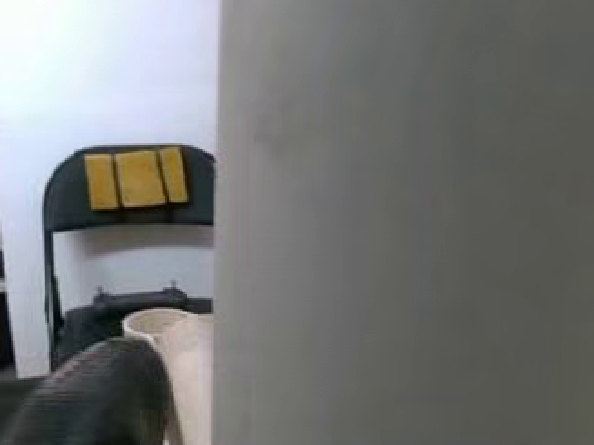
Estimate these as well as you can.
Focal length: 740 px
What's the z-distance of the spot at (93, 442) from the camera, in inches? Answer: Roughly 2.7 inches from the viewpoint.
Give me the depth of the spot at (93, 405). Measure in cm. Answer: I'd estimate 7.3 centimeters.
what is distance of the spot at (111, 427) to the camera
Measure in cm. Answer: Close to 7.1 centimeters.
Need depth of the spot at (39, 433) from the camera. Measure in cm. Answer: Maybe 6.7 centimeters.
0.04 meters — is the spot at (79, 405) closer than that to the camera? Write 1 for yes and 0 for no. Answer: 0
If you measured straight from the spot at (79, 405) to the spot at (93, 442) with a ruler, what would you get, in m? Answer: Looks like 0.006 meters.
